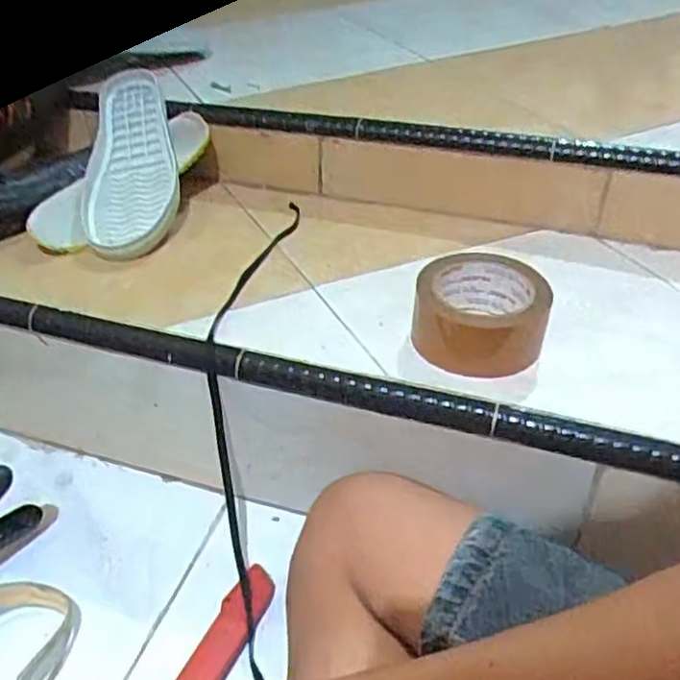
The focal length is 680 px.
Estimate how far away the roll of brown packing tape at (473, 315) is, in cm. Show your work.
Edges: (412, 316), (549, 316)
True span ≈ 10.7 cm
Span in pixels = 549 − 412 = 137 px
Depth = focal length × true span ÷ span in pixels = 680 × 10.7 ÷ 137 = 53.1 cm
